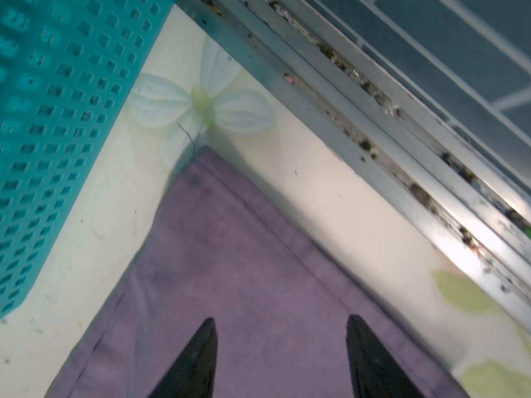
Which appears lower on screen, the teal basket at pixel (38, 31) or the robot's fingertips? The robot's fingertips.
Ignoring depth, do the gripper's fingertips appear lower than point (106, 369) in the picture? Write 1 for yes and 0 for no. 0.
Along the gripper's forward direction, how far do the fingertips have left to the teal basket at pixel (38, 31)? Approx. 5.5cm.
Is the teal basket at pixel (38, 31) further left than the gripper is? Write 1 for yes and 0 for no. 1
